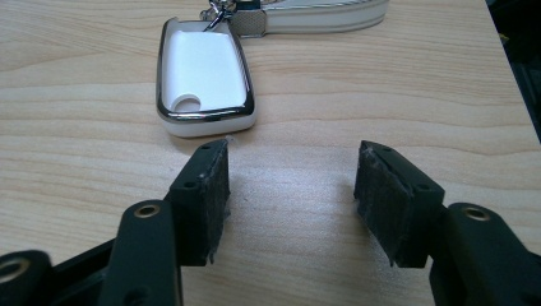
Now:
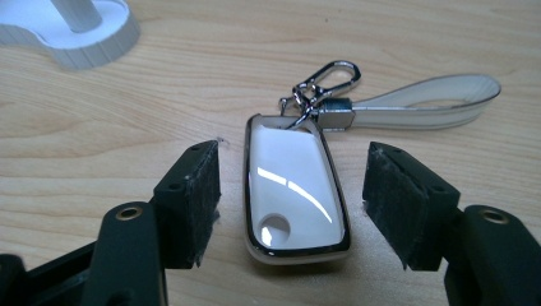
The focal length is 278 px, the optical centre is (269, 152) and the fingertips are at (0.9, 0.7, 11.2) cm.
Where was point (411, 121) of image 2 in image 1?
[319, 21]
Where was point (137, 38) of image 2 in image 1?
out of view
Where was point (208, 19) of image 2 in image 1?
out of view
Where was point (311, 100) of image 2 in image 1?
[225, 3]
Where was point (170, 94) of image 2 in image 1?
[94, 17]
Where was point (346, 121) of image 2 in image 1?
[260, 25]
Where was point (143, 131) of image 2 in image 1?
[66, 48]
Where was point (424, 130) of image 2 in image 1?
[334, 33]
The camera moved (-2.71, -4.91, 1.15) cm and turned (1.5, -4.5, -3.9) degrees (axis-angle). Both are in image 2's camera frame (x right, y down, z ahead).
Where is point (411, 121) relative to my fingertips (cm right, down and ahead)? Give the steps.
In image 1: (319, 21)
Lens distortion: small
Corrected for the turn = (319, 21) rotated by (-1.5, 4.5, 3.9) degrees = (350, 32)
Disparity in y = 32 - 121 = -89 px
Pixels from centre = 32 - 152 = -120 px
Depth = (focal length * move down - pixels from centre * move ahead) / disparity = (278 * (-4.91) - (-120) * 1.15) / (-89) = (-1364.98 - (-138)) / (-89) = -1226.98 / (-89) = 13.8 cm
Right of the camera = (x - centre x) * depth / focal length = (411 - 269) * 13.8 / 278 = 7.0 cm
Down from the camera = (y - centre y) * depth / focal length = (121 - 152) * 13.8 / 278 = -1.5 cm
From the fingertips = (right, down, depth) - fingertips = (7.0, -1.5, 13.8) - (0.9, 0.7, 11.2) = (6.1, -2.2, 2.6) cm
Between the fingers? no
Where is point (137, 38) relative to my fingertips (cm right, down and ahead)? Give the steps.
In image 1: out of view, so can't triangulate
Depth: about 18.9 cm
Right of the camera = (x - centre x) * depth / focal length = (137 - 269) * 18.9 / 278 = -9.0 cm
Down from the camera = (y - centre y) * depth / focal length = (38 - 152) * 18.9 / 278 = -7.8 cm
From the fingertips = (right, down, depth) - fingertips = (-9.0, -7.8, 18.9) - (0.9, 0.7, 11.2) = (-9.9, -8.5, 7.7) cm
Between the fingers? no
